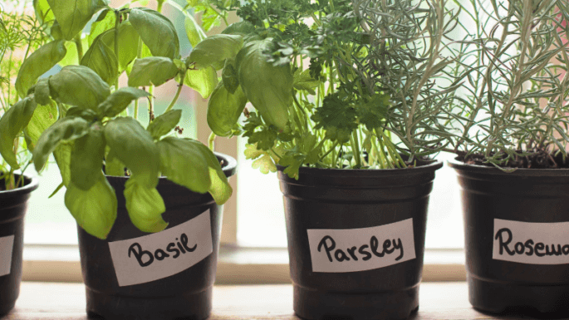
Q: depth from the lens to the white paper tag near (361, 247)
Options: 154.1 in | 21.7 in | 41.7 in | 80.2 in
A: 21.7 in
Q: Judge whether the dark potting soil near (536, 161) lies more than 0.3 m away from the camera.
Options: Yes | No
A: Yes
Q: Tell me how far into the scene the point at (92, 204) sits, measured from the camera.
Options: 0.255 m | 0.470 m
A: 0.470 m
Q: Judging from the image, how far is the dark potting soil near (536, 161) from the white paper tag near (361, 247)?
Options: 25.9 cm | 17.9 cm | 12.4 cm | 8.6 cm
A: 17.9 cm
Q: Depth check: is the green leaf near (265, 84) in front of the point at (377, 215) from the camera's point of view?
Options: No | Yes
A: Yes
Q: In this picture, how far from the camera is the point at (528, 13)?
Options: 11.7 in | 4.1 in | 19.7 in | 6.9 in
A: 19.7 in
